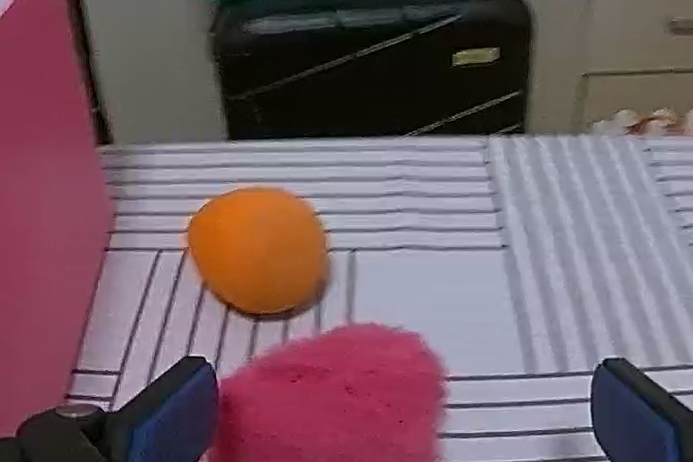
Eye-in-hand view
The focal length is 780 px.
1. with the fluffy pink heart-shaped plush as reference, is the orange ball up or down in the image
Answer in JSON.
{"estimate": "up"}
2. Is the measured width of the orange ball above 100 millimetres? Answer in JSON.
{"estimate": false}
